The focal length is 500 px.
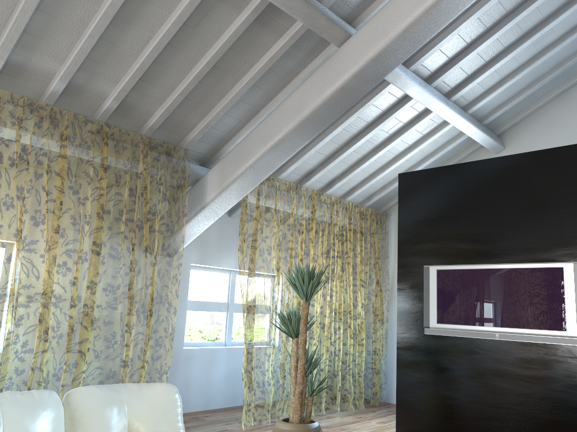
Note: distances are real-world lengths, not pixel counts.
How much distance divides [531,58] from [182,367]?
4.93 m

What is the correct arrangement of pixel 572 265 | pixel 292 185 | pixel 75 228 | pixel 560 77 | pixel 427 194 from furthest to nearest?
1. pixel 292 185
2. pixel 75 228
3. pixel 560 77
4. pixel 427 194
5. pixel 572 265

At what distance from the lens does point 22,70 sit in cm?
359

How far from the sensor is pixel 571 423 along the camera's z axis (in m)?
3.78

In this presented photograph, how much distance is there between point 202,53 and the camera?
3.92m

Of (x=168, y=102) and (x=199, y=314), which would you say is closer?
(x=168, y=102)

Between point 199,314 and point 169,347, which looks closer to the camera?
point 199,314

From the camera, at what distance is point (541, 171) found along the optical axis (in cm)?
424

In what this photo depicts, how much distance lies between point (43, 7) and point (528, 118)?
209 inches

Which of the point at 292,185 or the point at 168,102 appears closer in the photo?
the point at 168,102

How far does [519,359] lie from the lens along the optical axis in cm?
411

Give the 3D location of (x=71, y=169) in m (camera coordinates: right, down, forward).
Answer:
(-4.04, -0.86, 9.29)

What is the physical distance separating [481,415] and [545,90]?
376cm

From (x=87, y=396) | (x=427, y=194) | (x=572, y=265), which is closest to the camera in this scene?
(x=87, y=396)

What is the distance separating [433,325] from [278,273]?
12.0 m

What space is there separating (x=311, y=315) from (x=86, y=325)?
5.54 m

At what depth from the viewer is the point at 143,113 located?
14.1 ft

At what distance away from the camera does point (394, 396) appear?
21.8 ft

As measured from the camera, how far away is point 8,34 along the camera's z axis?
3.26 meters

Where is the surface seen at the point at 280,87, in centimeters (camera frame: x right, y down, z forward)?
(-7, -116, 450)

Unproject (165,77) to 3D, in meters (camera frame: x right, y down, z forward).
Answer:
(-0.99, -1.12, 4.02)

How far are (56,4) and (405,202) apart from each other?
11.5 feet

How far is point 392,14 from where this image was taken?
11.8 ft
